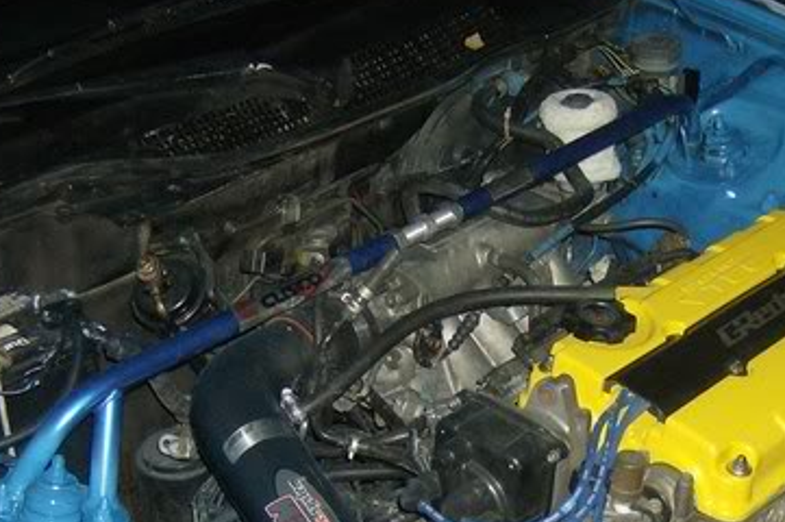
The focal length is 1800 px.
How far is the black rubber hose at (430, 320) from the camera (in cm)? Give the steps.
Opposite edges: (297, 404), (627, 315)
Real size ≈ 32.7 cm
Apparent size = √((627 − 297)² + (404 − 315)²) = 342 px
Distance from the camera = focal length × real size / apparent size = 1800 × 32.7 / 342 = 172.1 cm
